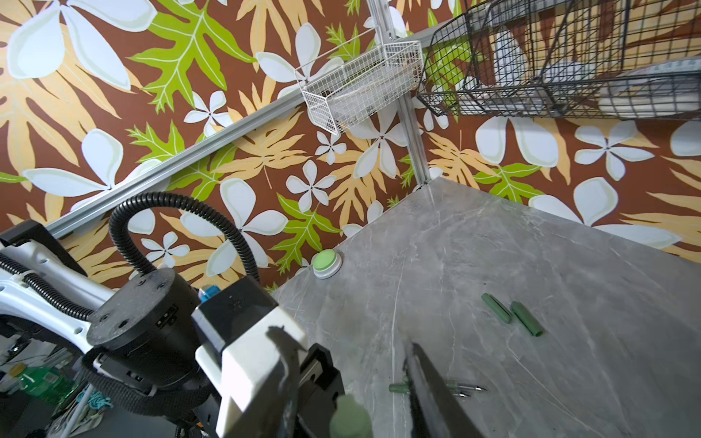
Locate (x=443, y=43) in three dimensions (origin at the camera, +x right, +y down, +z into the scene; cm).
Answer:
(20.1, -35.0, 52.8)

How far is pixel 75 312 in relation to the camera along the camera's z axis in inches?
9.90

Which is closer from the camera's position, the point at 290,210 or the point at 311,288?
the point at 311,288

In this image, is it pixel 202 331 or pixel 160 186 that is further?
pixel 160 186

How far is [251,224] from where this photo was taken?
0.698 m

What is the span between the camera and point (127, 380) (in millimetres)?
160

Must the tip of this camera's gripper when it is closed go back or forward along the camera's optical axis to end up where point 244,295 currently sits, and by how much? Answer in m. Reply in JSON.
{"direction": "forward", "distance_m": 0.026}

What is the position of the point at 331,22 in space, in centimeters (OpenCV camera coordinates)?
(-4.7, -46.2, 62.3)

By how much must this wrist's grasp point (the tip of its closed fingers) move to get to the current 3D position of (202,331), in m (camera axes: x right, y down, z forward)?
(-0.065, -0.003, 0.016)

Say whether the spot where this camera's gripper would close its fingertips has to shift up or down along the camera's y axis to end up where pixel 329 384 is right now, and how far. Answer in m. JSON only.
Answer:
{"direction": "down", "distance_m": 0.062}

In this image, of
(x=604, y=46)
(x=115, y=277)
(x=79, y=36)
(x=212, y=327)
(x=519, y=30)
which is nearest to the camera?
(x=212, y=327)

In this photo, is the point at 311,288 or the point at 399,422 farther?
the point at 311,288

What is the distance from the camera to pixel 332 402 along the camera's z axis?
155mm

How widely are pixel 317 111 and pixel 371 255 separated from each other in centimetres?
37.7

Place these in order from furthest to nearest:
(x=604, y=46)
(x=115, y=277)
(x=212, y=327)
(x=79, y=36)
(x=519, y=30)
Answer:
(x=115, y=277) > (x=79, y=36) > (x=519, y=30) > (x=604, y=46) > (x=212, y=327)

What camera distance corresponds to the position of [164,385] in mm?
168

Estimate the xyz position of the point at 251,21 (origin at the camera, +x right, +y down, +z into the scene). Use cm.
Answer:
(-22.1, -41.2, 55.3)

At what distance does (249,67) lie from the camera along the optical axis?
0.579 meters

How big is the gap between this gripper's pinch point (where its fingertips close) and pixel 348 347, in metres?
0.449

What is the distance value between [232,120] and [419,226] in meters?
0.546

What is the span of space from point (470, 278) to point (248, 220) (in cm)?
57.3

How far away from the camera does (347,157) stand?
760 millimetres

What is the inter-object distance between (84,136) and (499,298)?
861 mm

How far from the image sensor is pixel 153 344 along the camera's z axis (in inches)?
6.12

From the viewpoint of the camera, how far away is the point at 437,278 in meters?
0.535

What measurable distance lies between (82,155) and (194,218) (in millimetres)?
231

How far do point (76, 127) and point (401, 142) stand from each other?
795mm
